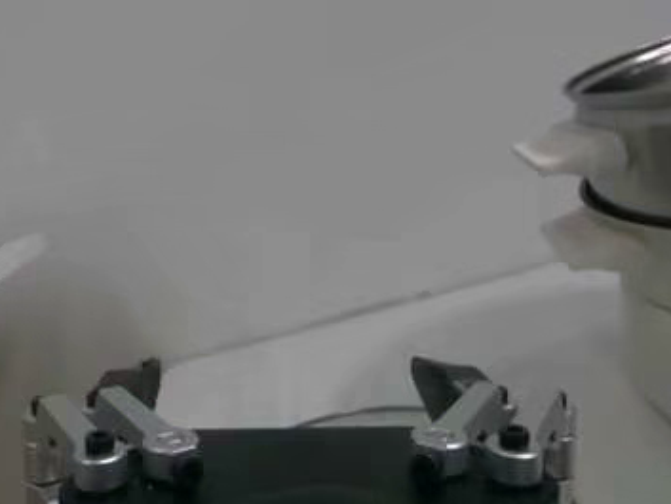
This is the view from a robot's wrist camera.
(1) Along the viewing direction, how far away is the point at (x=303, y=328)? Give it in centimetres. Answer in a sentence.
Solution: I'd estimate 74.6 cm.
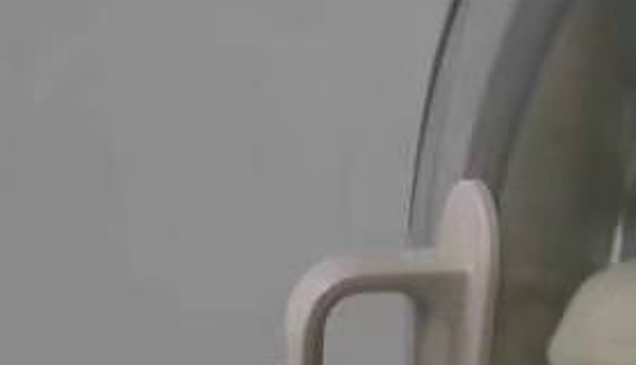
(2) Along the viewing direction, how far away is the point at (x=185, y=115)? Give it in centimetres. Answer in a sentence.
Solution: I'd estimate 49.1 cm.
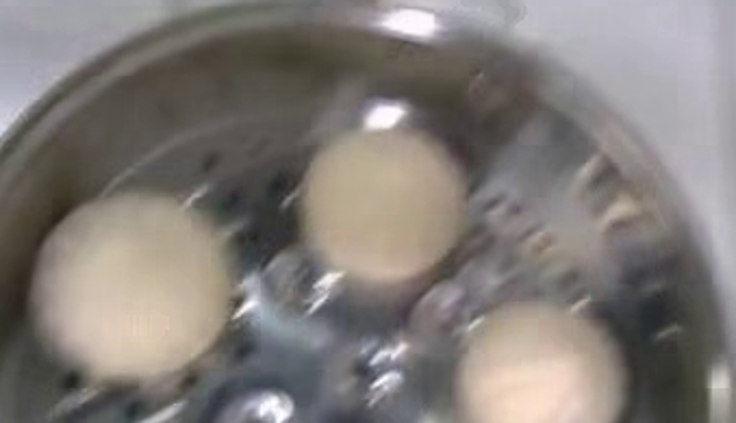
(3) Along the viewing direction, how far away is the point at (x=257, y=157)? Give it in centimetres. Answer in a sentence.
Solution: I'd estimate 36.5 cm.
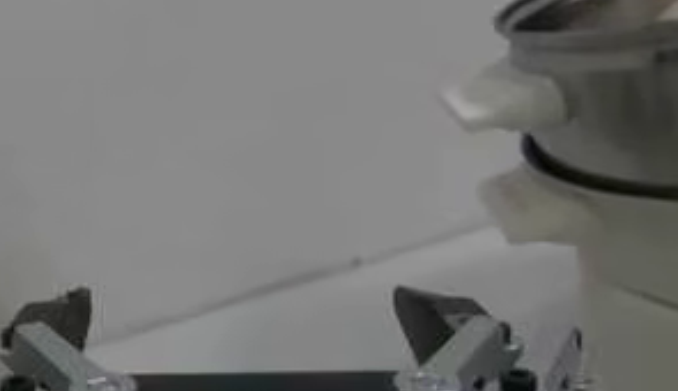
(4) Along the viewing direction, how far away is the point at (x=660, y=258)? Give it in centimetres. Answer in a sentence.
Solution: I'd estimate 35.4 cm.
